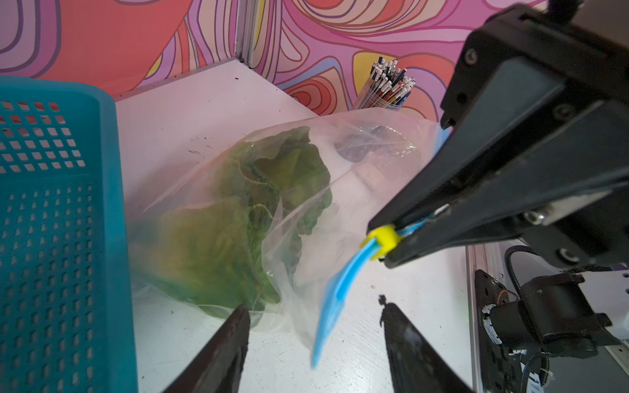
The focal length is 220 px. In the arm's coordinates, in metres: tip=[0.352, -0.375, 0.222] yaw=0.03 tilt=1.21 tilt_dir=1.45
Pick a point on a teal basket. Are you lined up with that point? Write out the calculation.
Teal basket: at (66, 318)
Going straight down, the gripper lands at: (248, 365)
Gap right in the image ≈ -0.178 m
Gap up in the image ≈ 0.030 m
Image right, in the arm's axes = (cos(yaw), sin(yaw)) = (cos(0.03), sin(0.03)) = (1.000, 0.030)
Image up, in the arm's axes = (-sin(yaw), cos(yaw)) = (-0.030, 1.000)
Move = gap right × image right + gap up × image up = -0.178 × (1.000, 0.030) + 0.030 × (-0.030, 1.000) = (-0.179, 0.025) m
New position = tip + move = (0.352, -0.375) + (-0.179, 0.025) = (0.173, -0.350) m
Distance to move = √((-0.179)² + 0.025²) = 0.181 m
Lined up (within 0.02 m)? 0.181 ≥ 0.02, so no
